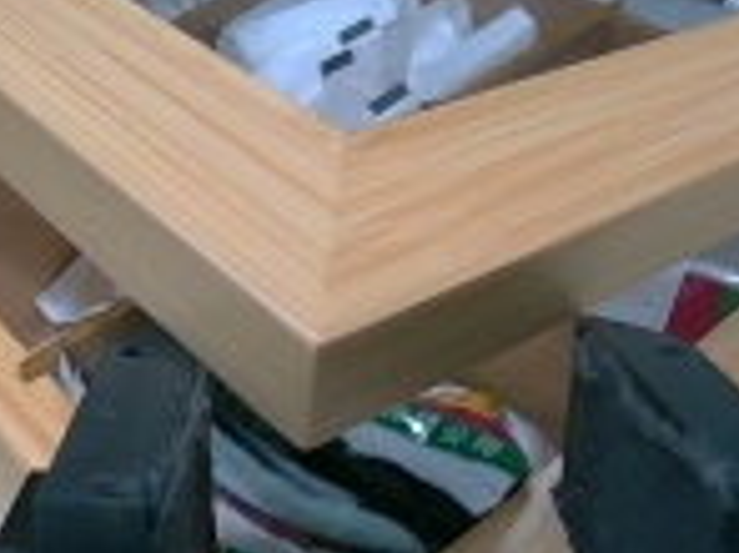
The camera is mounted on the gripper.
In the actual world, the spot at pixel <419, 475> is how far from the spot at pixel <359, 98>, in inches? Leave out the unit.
4.0

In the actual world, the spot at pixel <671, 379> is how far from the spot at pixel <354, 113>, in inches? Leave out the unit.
5.4

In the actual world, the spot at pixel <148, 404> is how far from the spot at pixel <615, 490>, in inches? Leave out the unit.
1.5

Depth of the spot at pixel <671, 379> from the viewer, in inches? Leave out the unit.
3.4

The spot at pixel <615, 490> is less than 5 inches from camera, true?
Yes

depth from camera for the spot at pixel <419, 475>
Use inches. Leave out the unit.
5.6

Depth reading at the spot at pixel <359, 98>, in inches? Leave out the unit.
8.7

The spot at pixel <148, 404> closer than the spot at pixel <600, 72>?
Yes

